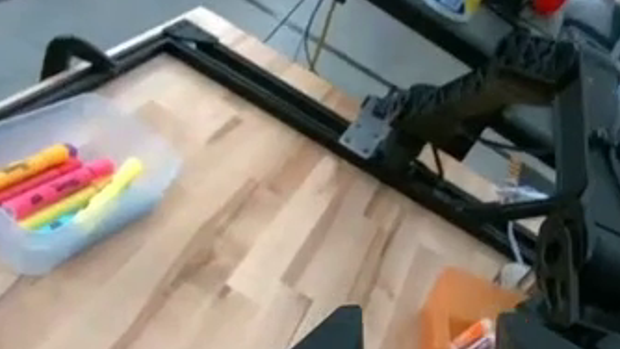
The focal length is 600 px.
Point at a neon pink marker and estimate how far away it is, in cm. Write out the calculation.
Location: (73, 180)
Endpoints: (7, 213), (110, 161)
Span in pixels = sqrt((110 - 7)^2 + (213 - 161)^2) = 115 px
Real span ≈ 10.5 cm
Distance from the camera = focal length * real span / span in pixels = 600 * 10.5 / 115 = 54.8 cm
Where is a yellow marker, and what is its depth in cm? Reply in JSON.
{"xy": [130, 168], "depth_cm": 56.4}
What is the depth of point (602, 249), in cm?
33.8
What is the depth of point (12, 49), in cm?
190.2
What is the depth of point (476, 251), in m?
0.74
